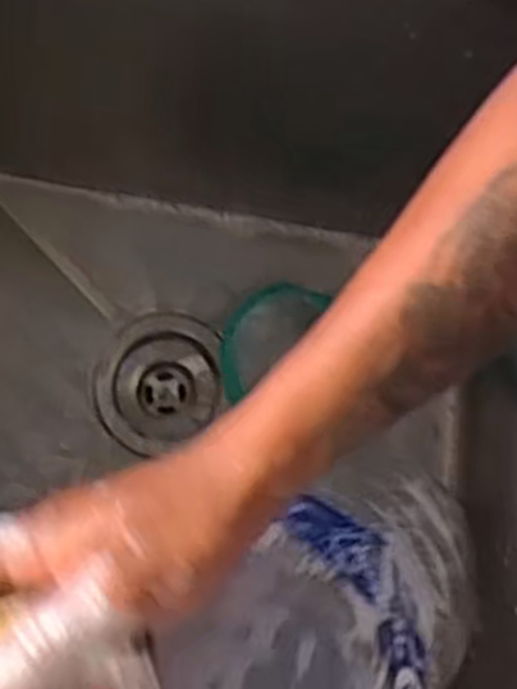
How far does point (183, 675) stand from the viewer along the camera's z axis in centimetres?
39.7

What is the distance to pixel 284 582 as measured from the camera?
16.75 inches

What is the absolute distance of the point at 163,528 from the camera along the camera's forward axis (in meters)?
0.349

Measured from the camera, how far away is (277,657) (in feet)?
1.353

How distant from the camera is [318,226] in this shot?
0.803m

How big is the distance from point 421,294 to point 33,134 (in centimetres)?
47.5

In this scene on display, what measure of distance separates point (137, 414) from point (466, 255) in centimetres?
46.7

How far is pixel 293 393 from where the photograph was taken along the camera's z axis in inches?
14.25

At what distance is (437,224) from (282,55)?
0.257 metres

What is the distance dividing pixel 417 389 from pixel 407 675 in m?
0.166

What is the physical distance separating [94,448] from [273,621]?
0.369 m

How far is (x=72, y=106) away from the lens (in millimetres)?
715

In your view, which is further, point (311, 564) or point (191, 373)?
point (191, 373)

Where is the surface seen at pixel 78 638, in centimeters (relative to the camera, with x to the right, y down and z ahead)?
(-6.2, 9.8, 34.2)

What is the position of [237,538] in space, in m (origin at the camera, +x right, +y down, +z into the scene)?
(-0.008, 0.068, 0.360)

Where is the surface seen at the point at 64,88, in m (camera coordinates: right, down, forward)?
(-0.145, -0.192, 0.699)

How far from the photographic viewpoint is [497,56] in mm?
507

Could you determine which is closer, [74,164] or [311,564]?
[311,564]

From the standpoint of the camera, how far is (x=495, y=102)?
14.25 inches

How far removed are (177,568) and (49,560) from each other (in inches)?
1.86
